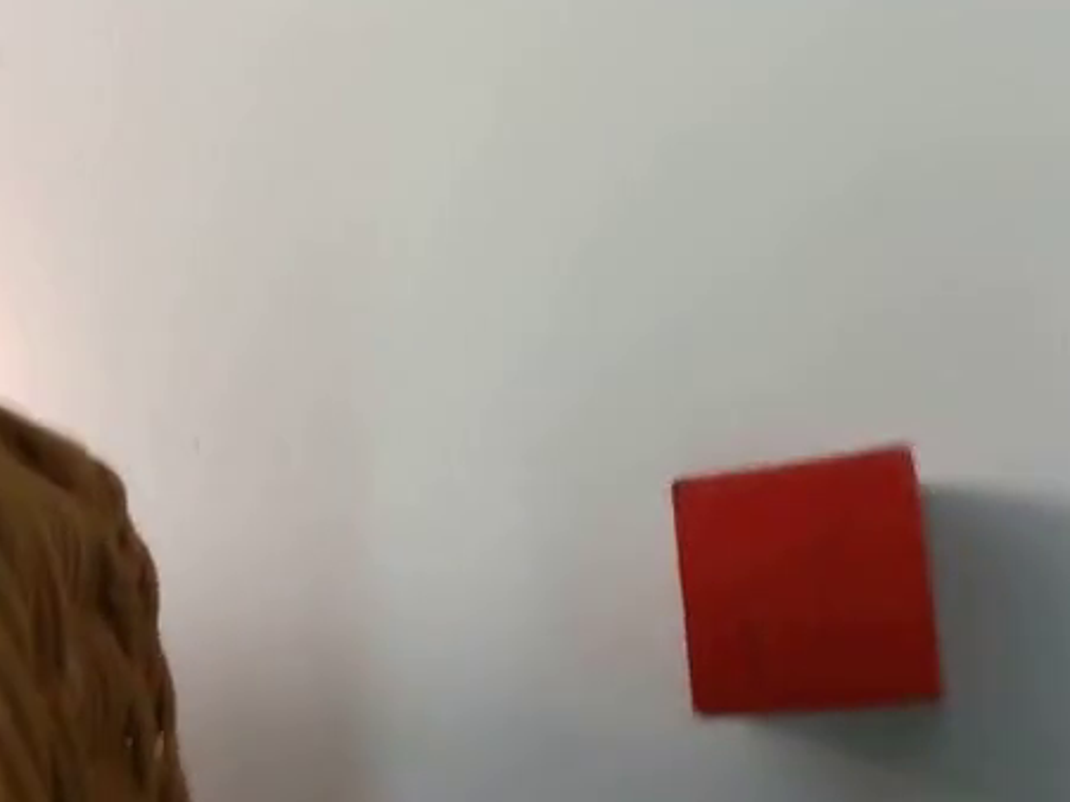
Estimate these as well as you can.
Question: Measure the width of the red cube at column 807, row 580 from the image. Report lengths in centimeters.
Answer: 4.9 centimeters.

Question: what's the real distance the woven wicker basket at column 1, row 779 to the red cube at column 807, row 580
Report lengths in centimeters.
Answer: 15.2 centimeters.

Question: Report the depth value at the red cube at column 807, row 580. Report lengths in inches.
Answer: 11.2 inches.

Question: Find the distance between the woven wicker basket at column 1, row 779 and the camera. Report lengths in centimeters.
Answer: 19.7 centimeters.

